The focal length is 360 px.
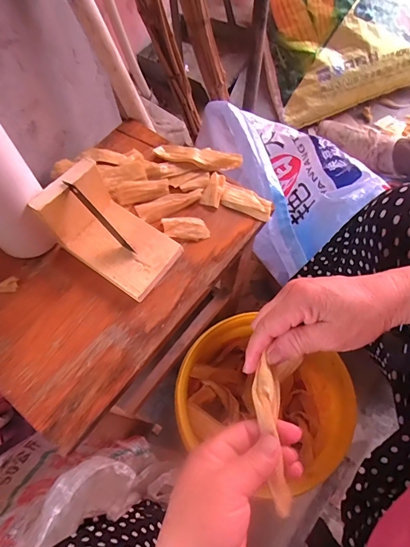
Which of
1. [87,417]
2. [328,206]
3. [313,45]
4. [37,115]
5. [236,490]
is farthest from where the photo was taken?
[313,45]

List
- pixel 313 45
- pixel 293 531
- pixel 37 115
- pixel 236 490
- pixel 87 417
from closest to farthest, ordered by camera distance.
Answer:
1. pixel 236 490
2. pixel 87 417
3. pixel 37 115
4. pixel 293 531
5. pixel 313 45

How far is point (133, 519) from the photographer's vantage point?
0.421 m

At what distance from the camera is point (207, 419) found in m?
0.598

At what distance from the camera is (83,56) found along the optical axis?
467 millimetres

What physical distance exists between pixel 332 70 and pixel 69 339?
94.7 centimetres

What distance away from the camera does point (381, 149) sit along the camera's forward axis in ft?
2.725

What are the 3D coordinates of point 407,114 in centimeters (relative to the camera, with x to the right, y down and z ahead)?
(57.7, -45.3, 103.4)

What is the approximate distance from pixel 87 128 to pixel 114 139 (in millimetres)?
79

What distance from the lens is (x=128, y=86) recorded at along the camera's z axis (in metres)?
0.454

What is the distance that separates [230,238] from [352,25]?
0.851 metres

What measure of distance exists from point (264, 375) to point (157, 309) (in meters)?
0.139

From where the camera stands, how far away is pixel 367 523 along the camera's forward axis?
14.87 inches

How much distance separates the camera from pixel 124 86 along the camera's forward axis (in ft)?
1.485

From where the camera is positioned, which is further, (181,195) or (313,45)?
(313,45)

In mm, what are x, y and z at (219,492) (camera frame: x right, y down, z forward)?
(10, 143, 238)

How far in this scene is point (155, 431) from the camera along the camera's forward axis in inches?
27.85

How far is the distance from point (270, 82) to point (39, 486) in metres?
1.058

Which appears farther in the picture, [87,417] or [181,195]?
[181,195]

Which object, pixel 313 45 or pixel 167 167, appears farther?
pixel 313 45

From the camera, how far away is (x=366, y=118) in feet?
3.399

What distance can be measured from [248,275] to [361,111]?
0.598 metres

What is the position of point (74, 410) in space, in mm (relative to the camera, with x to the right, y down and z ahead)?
(-122, 129, 341)
